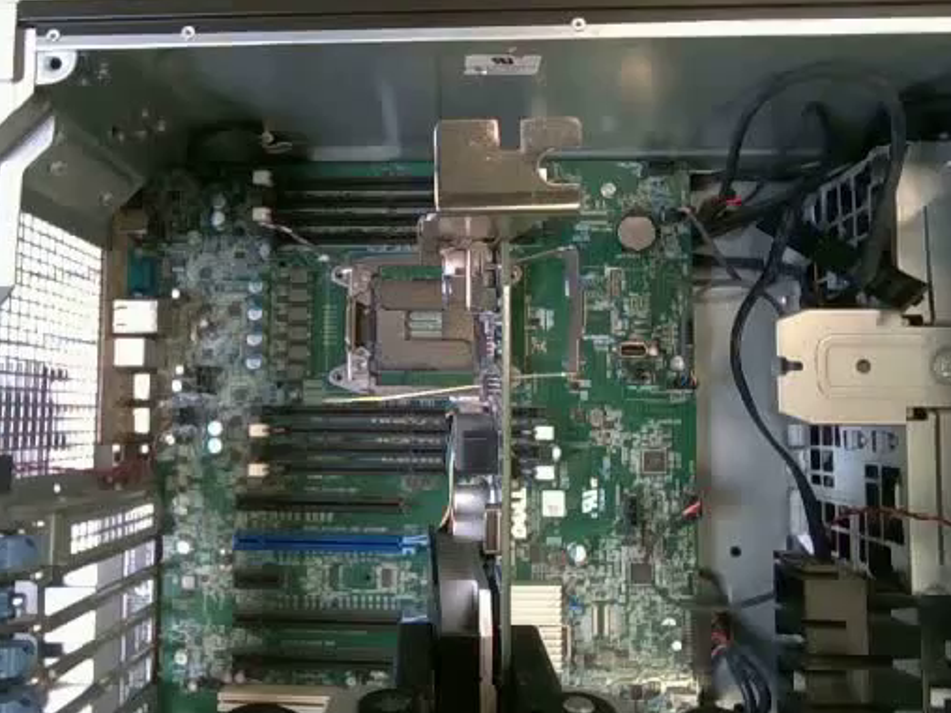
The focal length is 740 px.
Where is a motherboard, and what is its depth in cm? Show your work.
Location: (334, 401)
Opposite edges: (154, 449), (694, 443)
Apparent span = √((694 − 154)² + (449 − 443)²) = 540 px
Actual span ≈ 28.5 cm
Depth = focal length × actual span ÷ apparent span = 740 × 28.5 ÷ 540 = 39.1 cm
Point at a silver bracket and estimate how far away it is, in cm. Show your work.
Location: (863, 365)
Opposite edges: (881, 311), (881, 423)
Apparent span = 423 − 311 = 112 px
Actual span ≈ 4.6 cm
Depth = focal length × actual span ÷ apparent span = 740 × 4.6 ÷ 112 = 30.4 cm
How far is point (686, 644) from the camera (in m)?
0.370
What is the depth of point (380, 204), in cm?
40.2
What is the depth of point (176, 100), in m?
0.332
